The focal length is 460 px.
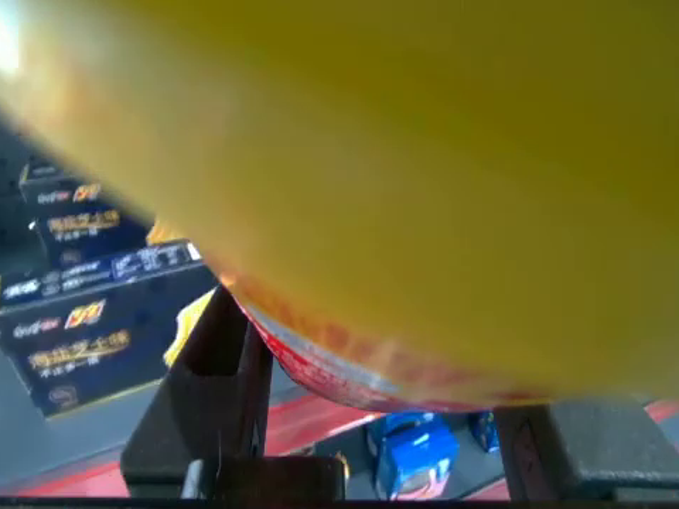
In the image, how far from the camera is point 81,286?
284 mm

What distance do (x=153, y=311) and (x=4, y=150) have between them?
272 mm

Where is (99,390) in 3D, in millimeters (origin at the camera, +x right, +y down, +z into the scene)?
(-173, 98, 326)

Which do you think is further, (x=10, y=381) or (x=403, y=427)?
(x=403, y=427)

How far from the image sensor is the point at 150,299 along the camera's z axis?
11.95 inches

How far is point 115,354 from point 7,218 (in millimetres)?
252

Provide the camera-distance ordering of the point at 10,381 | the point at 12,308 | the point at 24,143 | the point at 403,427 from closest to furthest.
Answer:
the point at 12,308
the point at 10,381
the point at 24,143
the point at 403,427

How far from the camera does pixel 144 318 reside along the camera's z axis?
310 mm

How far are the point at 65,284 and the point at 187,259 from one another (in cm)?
7.5

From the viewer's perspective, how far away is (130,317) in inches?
11.99

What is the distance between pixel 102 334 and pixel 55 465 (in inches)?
3.59

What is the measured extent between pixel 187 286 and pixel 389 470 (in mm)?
457

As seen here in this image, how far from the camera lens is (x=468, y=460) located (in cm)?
75.1

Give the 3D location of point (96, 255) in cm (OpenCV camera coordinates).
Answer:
(-22.6, 0.1, 42.4)

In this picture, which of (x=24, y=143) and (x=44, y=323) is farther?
(x=24, y=143)

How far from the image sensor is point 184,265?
1.006 ft

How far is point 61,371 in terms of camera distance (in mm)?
301

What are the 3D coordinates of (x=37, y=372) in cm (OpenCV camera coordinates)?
(-19.6, 7.7, 29.3)

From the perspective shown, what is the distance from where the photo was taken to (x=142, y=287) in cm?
29.7

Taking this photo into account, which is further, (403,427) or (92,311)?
(403,427)

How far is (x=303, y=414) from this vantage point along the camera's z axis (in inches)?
13.97

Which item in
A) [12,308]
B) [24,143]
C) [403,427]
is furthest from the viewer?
[403,427]

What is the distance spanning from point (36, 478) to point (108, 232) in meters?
0.211
